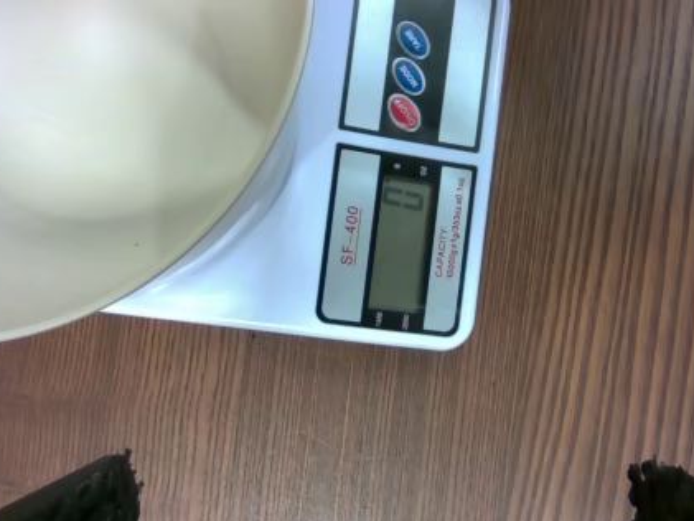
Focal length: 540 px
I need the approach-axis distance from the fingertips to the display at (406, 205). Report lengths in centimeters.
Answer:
12.9 centimeters ahead.
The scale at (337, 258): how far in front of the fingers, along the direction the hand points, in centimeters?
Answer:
Roughly 11.7 centimeters.
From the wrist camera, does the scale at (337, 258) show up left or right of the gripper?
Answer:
Left, as far as I can tell.
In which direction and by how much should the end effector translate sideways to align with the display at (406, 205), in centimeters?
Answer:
0.3 centimeters to the right to line up with the display at (406, 205).
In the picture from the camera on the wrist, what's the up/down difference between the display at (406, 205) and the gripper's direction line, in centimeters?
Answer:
Shift 1.4 centimeters up to line up.
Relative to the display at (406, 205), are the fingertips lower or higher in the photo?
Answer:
In the photo, the fingertips appear lower than the display at (406, 205).
